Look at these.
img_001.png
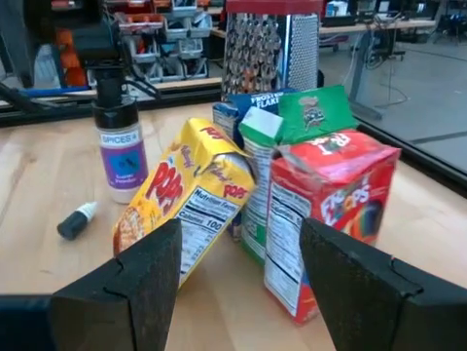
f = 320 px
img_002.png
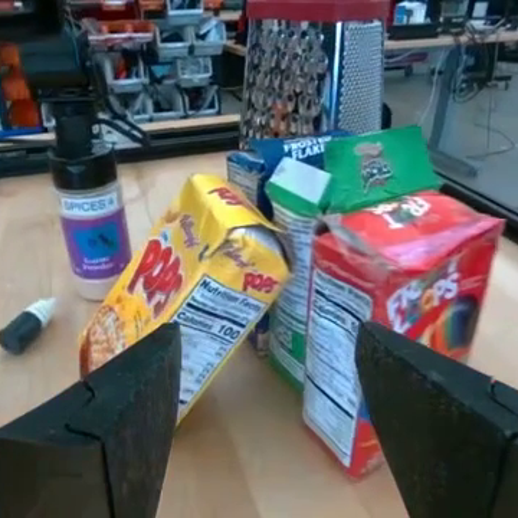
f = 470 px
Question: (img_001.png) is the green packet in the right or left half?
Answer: right

